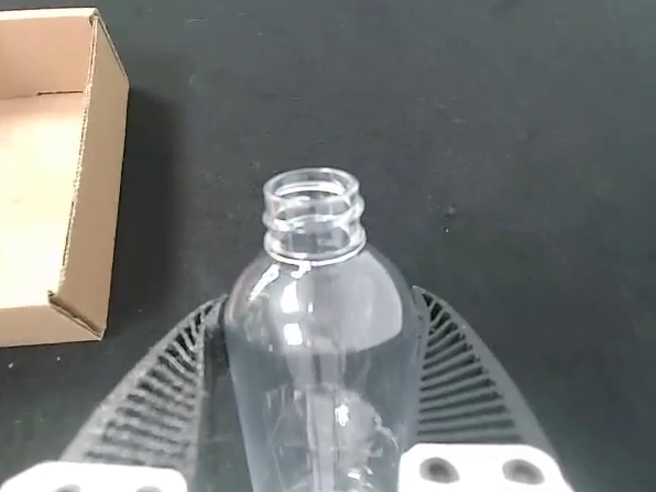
In this image, the depth of pixel (417,74) is roughly 0.291 metres.
Pixel (68,473) and pixel (7,59) differ in depth, and the closer of them is pixel (68,473).
The distance separating pixel (68,473) and pixel (85,446) is roughly 0.006 metres.
In the real scene, pixel (7,59) and pixel (127,214) are separated by 0.107 metres, point to point.
The z-distance from the camera to pixel (127,214) is 0.254 metres.
By my estimate, pixel (652,179) is 0.257 metres from the camera.
